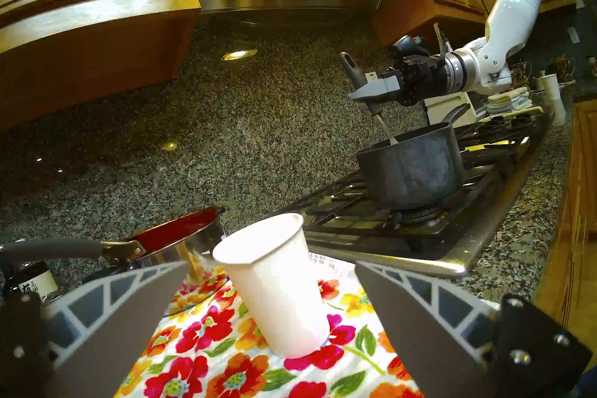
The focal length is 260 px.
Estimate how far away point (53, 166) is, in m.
0.523
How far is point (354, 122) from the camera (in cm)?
95.1
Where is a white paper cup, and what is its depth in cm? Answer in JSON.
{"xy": [264, 257], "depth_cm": 18.2}
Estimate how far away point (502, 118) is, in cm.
72.1
